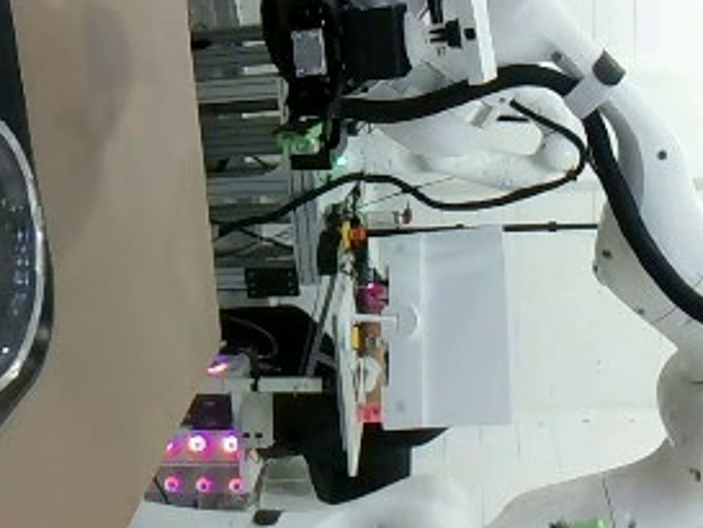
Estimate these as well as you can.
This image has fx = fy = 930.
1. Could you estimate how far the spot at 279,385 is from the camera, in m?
Around 2.821 m.
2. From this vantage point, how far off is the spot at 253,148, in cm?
281.3 cm from the camera.
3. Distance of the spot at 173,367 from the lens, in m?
It's about 0.837 m away.
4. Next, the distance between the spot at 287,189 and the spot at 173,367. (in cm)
Estimated: 174.3 cm.
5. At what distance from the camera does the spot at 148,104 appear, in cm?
75.6 cm or so.
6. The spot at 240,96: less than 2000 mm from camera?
No.
